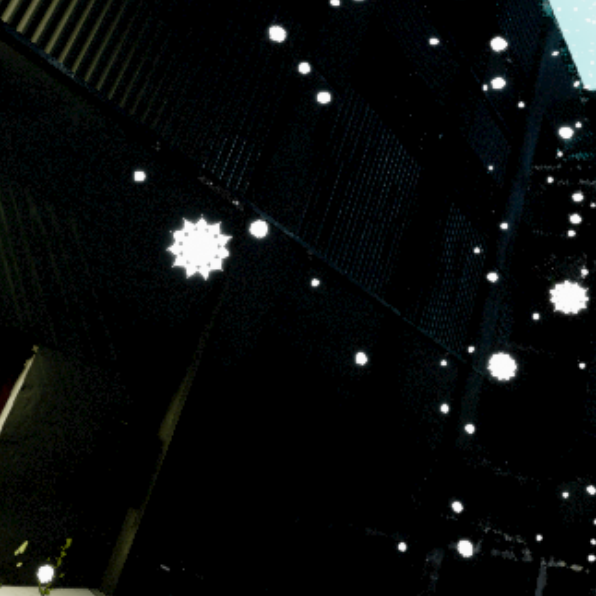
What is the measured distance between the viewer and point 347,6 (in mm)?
8912

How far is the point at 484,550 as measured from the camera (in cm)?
1657

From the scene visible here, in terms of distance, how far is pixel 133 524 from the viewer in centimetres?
733

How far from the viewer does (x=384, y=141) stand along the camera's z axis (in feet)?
34.9

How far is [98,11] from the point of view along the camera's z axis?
19.5 feet

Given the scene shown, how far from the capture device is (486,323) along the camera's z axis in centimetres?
1458

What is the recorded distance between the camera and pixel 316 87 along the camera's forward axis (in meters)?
8.61

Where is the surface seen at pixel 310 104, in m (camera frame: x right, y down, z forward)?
(0.19, -2.97, 8.57)

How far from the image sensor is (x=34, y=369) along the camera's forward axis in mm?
6161

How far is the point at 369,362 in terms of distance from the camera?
11.2 metres
